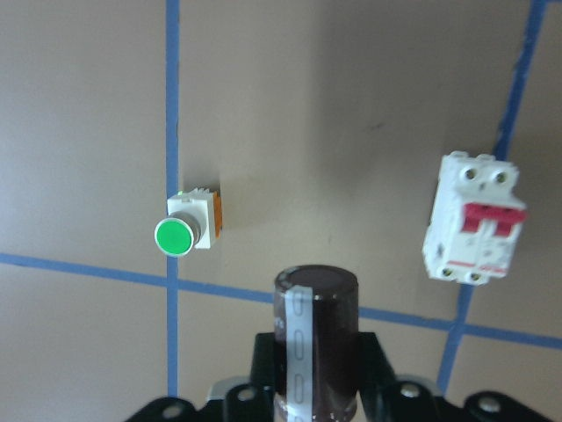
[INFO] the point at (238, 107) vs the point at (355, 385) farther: point at (238, 107)
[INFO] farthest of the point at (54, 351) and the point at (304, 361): point at (54, 351)
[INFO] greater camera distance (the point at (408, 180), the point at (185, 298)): point at (185, 298)
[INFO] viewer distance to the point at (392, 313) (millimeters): 312
